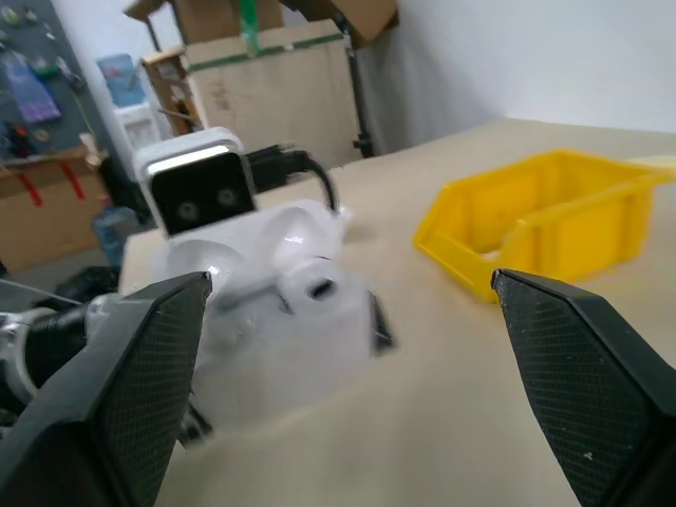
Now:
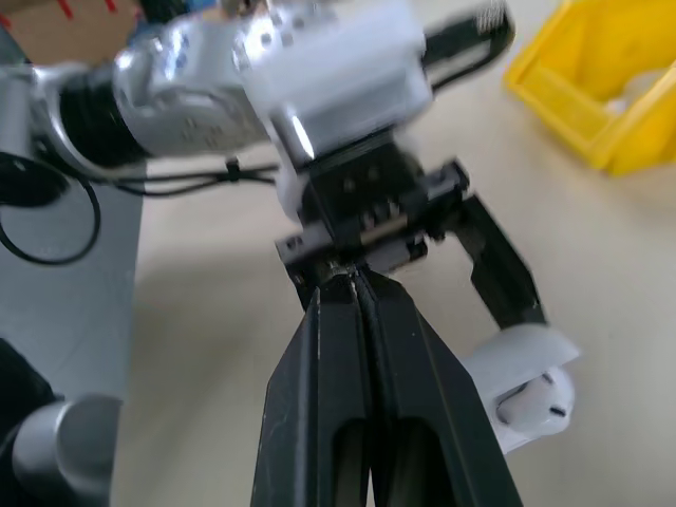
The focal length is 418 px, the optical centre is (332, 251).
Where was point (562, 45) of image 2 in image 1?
[449, 216]
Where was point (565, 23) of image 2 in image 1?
[448, 201]
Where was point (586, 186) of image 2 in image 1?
[484, 316]
